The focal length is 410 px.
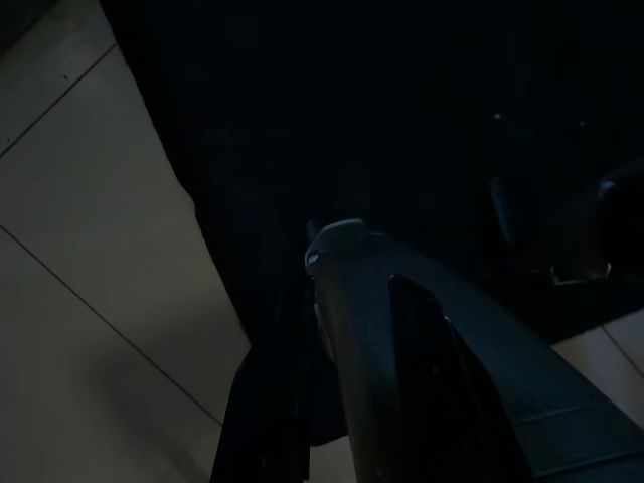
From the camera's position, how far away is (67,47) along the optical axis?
61.5 cm

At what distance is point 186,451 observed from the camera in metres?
0.724

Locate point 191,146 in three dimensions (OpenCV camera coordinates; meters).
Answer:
(-0.206, -0.145, 0.630)

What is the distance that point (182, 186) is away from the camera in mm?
649

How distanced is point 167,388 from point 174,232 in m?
0.276

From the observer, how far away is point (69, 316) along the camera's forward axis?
669 millimetres

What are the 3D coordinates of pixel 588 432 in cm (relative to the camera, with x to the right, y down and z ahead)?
(6.7, 4.9, 10.5)

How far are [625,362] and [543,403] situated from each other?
898 millimetres

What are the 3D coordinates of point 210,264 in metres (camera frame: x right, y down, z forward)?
(-0.187, 0.039, 0.670)

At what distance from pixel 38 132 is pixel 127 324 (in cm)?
33.0

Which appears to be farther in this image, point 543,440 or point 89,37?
point 89,37

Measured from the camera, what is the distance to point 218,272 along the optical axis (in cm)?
67.5

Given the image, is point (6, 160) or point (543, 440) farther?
point (6, 160)

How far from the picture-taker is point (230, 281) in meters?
0.666

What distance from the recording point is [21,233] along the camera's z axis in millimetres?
640

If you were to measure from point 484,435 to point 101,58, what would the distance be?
74.1 centimetres

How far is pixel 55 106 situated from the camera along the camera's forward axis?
0.623 m

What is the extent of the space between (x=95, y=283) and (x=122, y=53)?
0.360 metres

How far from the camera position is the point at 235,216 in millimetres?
648
